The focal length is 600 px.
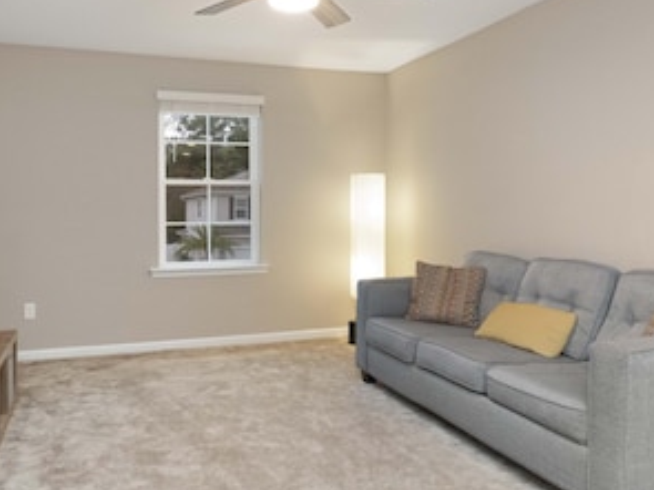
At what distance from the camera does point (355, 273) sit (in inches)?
206

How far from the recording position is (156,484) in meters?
2.57

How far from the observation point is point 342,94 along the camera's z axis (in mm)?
5477

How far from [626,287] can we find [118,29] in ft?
11.8

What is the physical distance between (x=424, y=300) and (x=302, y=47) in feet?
7.21

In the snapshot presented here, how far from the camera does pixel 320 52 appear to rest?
4.82 meters

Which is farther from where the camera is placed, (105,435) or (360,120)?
(360,120)

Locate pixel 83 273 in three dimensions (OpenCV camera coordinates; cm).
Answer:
(-199, 23, 466)

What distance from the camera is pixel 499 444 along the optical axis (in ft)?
9.29

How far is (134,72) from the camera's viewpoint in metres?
4.73

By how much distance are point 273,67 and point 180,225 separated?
63.4 inches

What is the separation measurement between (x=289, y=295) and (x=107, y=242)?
5.44 feet

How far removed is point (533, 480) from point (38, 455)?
231cm

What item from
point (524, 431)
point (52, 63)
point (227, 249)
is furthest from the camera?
point (227, 249)

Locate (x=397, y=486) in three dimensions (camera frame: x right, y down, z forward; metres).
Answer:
(0.29, 1.04, 2.64)

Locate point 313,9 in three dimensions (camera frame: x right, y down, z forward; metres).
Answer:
(-0.08, -1.21, 3.04)

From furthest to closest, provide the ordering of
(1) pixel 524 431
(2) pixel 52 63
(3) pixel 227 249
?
1. (3) pixel 227 249
2. (2) pixel 52 63
3. (1) pixel 524 431

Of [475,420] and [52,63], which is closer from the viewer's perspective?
[475,420]

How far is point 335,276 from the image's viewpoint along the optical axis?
5562 mm

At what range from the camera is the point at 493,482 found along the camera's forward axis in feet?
8.92

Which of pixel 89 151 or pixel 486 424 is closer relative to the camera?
pixel 486 424

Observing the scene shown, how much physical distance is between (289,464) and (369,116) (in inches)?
142

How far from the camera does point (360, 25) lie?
416 centimetres
